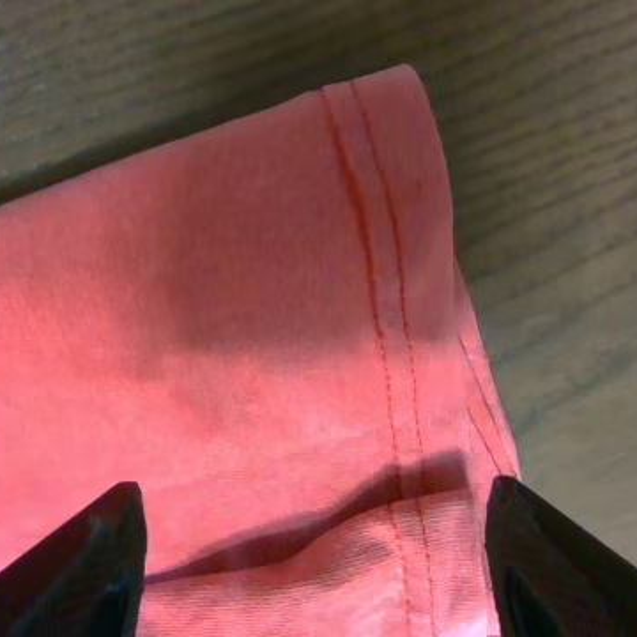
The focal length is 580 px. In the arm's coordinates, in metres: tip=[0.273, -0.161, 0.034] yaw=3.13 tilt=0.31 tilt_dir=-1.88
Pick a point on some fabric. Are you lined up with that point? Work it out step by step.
Fabric: pixel (184, 328)
Spot straight below the gripper: (296, 447)
Error right in the image ~ -0.023 m
Error up in the image ~ 0.029 m
Image right, in the arm's axes = (cos(yaw), sin(yaw)) = (cos(3.13), sin(3.13)) = (-1.000, 0.012)
Image up, in the arm's axes = (-sin(yaw), cos(yaw)) = (-0.012, -1.000)
Move = error right * image right + error up * image up = -0.023 * (-1.000, 0.012) + 0.029 * (-0.012, -1.000) = (0.023, -0.029) m
Target = tip + move = (0.273, -0.161) + (0.023, -0.029) = (0.296, -0.190) m
Length of the move = sqrt(0.023**2 + (-0.029)**2) = 0.037 m
Lined up (within 0.02 m)? 0.037 >= 0.02, so no
